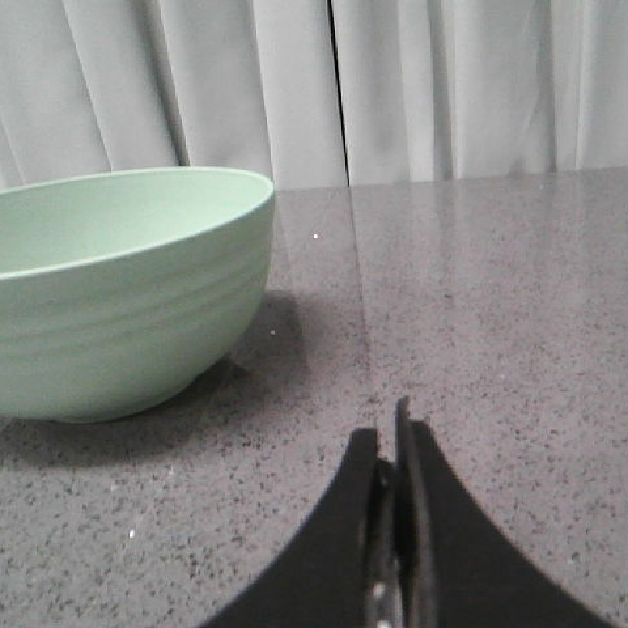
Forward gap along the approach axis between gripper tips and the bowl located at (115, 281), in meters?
0.132m

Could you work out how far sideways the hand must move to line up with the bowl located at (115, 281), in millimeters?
104mm to the left

